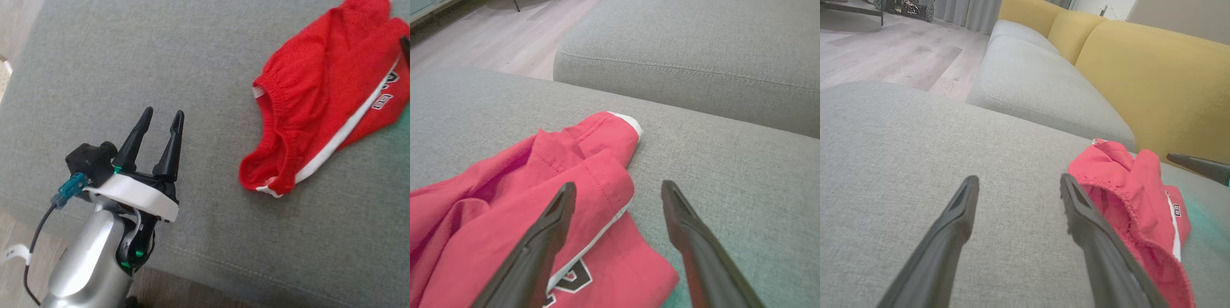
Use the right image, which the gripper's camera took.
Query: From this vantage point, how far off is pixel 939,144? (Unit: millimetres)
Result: roughly 263 millimetres
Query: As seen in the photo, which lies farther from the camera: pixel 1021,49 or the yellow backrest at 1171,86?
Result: pixel 1021,49
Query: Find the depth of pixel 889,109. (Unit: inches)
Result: roughly 11.7 inches
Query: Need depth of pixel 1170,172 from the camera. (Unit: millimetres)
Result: roughly 441 millimetres
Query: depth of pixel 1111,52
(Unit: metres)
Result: roughly 1.084 metres
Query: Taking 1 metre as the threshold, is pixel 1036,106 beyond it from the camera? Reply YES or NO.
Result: NO
